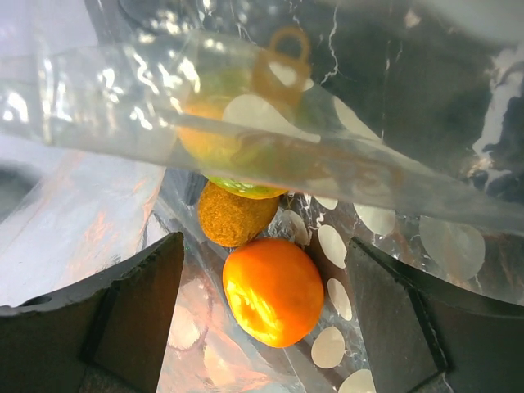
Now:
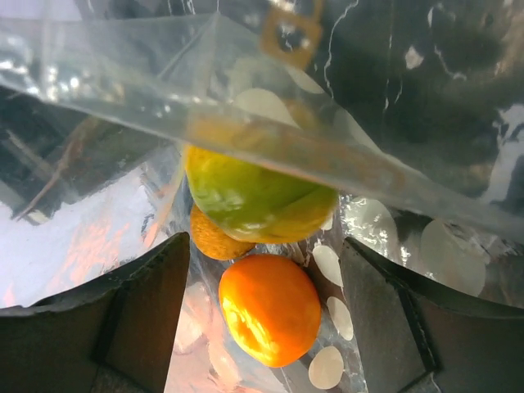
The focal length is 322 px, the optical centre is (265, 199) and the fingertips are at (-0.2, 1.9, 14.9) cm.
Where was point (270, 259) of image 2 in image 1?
[274, 243]
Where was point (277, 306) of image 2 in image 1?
[282, 286]
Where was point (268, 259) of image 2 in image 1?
[272, 242]
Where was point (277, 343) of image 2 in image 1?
[283, 321]
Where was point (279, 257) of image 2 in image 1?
[283, 240]
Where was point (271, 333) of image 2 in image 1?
[276, 311]
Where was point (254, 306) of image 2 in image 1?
[259, 286]
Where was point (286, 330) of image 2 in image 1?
[292, 308]
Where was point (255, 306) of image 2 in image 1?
[261, 286]
